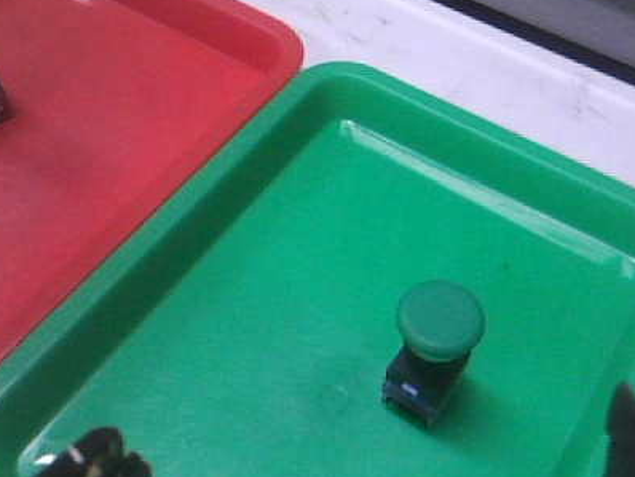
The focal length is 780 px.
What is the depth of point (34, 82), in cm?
49.9
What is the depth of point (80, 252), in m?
0.398
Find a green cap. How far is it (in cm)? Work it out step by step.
Location: (441, 318)
Edge pixels: (398, 321), (484, 321)
Span in the image = 484 - 398 = 86 px
True span ≈ 3.7 cm
Depth = focal length · true span / span in the image = 780 · 3.7 / 86 = 33.6 cm
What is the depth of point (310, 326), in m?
0.412
